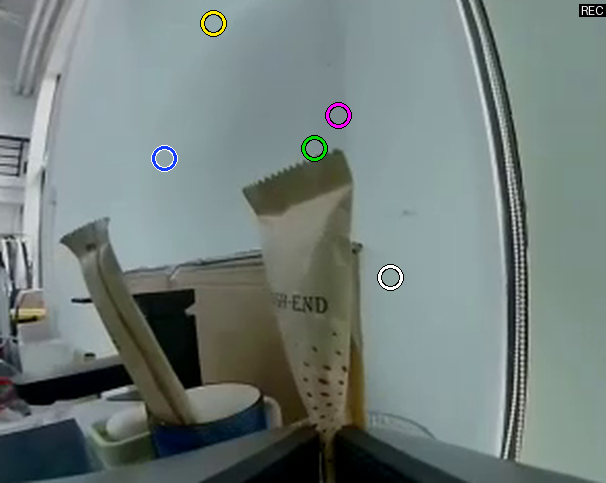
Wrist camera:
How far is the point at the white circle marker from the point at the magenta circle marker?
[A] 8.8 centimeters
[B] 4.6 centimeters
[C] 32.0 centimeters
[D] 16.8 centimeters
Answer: D
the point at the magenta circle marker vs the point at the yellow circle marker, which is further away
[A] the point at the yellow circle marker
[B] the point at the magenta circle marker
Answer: A
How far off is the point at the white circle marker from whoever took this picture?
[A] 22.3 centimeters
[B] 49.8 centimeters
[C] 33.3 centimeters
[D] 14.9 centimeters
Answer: A
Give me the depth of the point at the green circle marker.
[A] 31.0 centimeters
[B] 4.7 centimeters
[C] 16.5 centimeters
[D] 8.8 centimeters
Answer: A
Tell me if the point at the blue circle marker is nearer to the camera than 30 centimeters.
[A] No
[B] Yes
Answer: A
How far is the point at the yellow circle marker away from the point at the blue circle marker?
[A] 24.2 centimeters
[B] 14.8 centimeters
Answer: A
